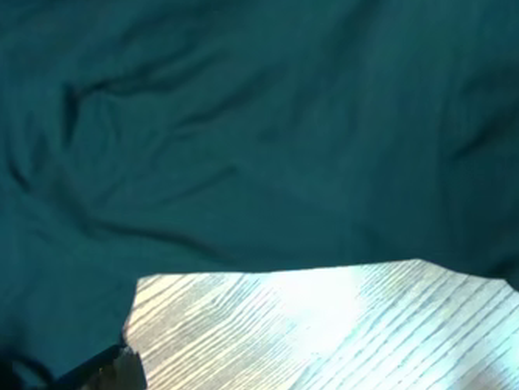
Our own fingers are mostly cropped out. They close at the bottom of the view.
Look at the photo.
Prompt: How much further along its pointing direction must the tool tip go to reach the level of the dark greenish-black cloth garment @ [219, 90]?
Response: roughly 0.324 meters

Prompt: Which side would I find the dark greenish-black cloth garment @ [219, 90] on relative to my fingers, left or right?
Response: left

